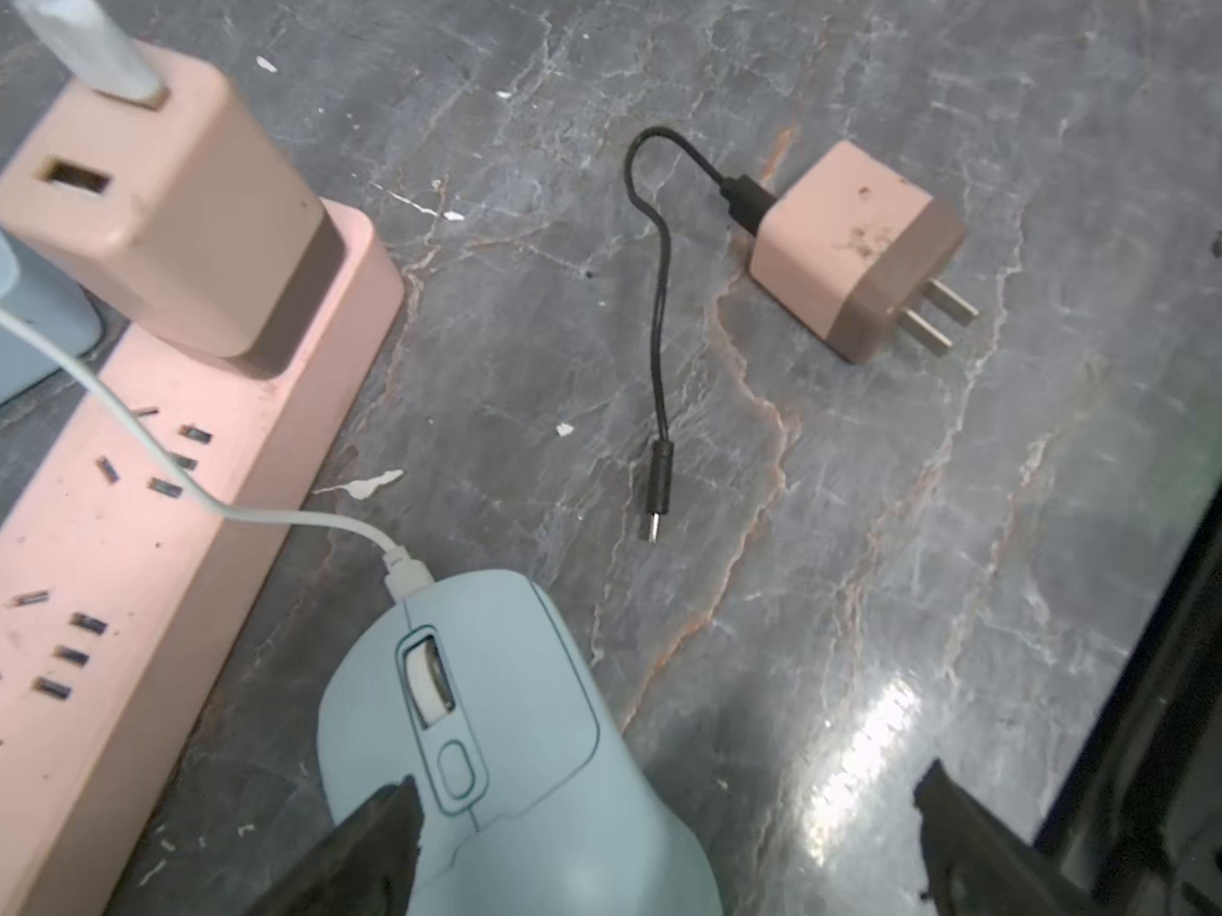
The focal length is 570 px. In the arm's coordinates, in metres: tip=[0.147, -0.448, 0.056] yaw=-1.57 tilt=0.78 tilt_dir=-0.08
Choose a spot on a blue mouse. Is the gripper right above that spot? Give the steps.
Blue mouse: pixel (527, 767)
Spot straight below the gripper: (657, 783)
Error right in the image ≈ -0.026 m
Error up in the image ≈ 0.004 m
Image right, in the arm's axes = (cos(yaw), sin(yaw)) = (cos(-1.57), sin(-1.57)) = (0.001, -1.000)
Image up, in the arm's axes = (-sin(yaw), cos(yaw)) = (1.000, 0.001)
Move = error right × image right + error up × image up = -0.026 × (0.001, -1.000) + 0.004 × (1.000, 0.001) = (0.004, 0.026) m
New position = tip + move = (0.147, -0.448) + (0.004, 0.026) = (0.151, -0.422) m
Length of the move = √(0.004² + 0.026²) = 0.026 m
Lined up (within 0.02 m)? 0.026 ≥ 0.02, so no
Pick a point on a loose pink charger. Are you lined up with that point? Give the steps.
Loose pink charger: pixel (848, 249)
Spot straight below the gripper: (657, 783)
Error right in the image ≈ 0.052 m
Error up in the image ≈ 0.122 m
Image right, in the arm's axes = (cos(yaw), sin(yaw)) = (cos(-1.57), sin(-1.57)) = (0.001, -1.000)
Image up, in the arm's axes = (-sin(yaw), cos(yaw)) = (1.000, 0.001)
Move = error right × image right + error up × image up = 0.052 × (0.001, -1.000) + 0.122 × (1.000, 0.001) = (0.122, -0.052) m
New position = tip + move = (0.147, -0.448) + (0.122, -0.052) = (0.269, -0.500) m
Length of the move = √(0.122² + (-0.052)²) = 0.133 m
Lined up (within 0.02 m)? 0.133 ≥ 0.02, so no
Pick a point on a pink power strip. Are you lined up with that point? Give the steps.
Pink power strip: pixel (81, 590)
Spot straight below the gripper: (657, 783)
Error right in the image ≈ -0.123 m
Error up in the image ≈ 0.037 m
Image right, in the arm's axes = (cos(yaw), sin(yaw)) = (cos(-1.57), sin(-1.57)) = (0.001, -1.000)
Image up, in the arm's axes = (-sin(yaw), cos(yaw)) = (1.000, 0.001)
Move = error right × image right + error up × image up = -0.123 × (0.001, -1.000) + 0.037 × (1.000, 0.001) = (0.037, 0.123) m
New position = tip + move = (0.147, -0.448) + (0.037, 0.123) = (0.184, -0.325) m
Length of the move = √(0.037² + 0.123²) = 0.128 m
Lined up (within 0.02 m)? 0.128 ≥ 0.02, so no
